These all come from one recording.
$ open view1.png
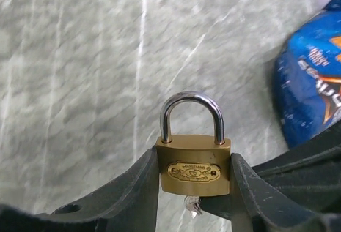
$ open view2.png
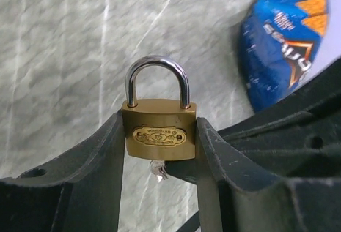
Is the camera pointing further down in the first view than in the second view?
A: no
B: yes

A: no

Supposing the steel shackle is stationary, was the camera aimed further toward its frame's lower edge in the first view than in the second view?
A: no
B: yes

A: no

